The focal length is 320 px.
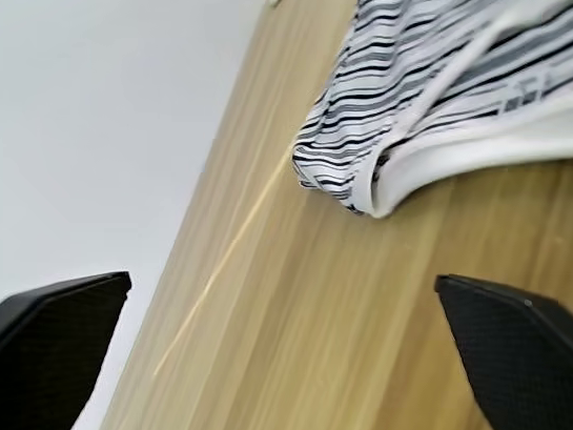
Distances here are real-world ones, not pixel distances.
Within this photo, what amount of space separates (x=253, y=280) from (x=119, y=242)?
450mm

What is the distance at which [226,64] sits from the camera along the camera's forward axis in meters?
0.759

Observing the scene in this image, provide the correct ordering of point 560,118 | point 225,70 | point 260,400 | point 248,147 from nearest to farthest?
point 560,118
point 260,400
point 248,147
point 225,70

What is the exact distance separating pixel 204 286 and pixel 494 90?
392 millimetres

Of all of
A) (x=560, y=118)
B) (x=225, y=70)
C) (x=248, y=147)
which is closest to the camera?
(x=560, y=118)

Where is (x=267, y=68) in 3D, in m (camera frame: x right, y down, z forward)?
(-0.034, -0.254, 0.585)

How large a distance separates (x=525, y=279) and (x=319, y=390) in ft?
0.451

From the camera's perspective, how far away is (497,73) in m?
0.155

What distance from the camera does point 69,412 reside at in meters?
0.063

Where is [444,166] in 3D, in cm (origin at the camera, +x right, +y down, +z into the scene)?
(7.9, -2.4, 16.4)

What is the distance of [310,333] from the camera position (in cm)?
23.2

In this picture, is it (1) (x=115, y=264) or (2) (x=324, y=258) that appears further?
(1) (x=115, y=264)

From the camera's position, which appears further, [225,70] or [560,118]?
[225,70]

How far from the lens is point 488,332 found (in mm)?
71

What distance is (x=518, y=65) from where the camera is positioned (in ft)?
0.484

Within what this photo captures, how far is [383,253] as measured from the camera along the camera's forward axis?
0.203 metres

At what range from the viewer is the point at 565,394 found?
1.96 inches

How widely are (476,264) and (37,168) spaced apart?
71.3 centimetres

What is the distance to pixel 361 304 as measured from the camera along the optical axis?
0.662 feet

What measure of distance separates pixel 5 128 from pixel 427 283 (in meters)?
0.727

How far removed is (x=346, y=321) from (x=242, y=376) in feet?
0.446

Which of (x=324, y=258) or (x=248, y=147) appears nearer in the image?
(x=324, y=258)

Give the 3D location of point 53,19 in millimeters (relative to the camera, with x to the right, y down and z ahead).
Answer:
(-430, -359, 608)
